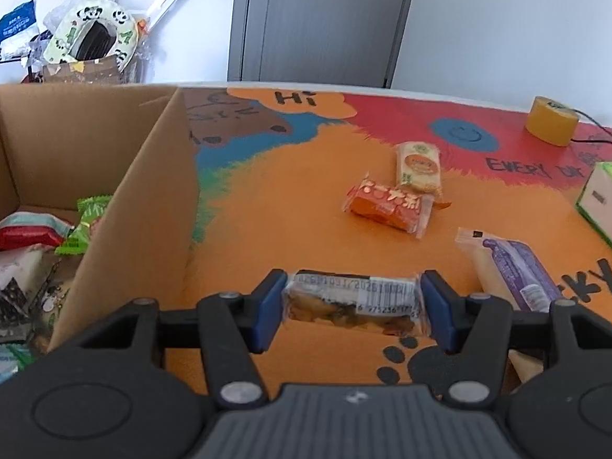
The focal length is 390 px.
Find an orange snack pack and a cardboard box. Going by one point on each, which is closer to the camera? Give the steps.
Orange snack pack: at (389, 205), depth ≈ 28.5 cm
Cardboard box: at (151, 171), depth ≈ 15.0 cm
Depths: 15.0 < 28.5
Closer: cardboard box
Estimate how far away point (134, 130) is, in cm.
20.3
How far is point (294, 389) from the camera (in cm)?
6.0
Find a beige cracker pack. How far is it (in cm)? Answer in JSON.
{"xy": [418, 168], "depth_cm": 32.9}
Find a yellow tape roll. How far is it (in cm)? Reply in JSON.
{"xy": [551, 121], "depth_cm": 51.2}
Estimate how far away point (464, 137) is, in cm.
46.8
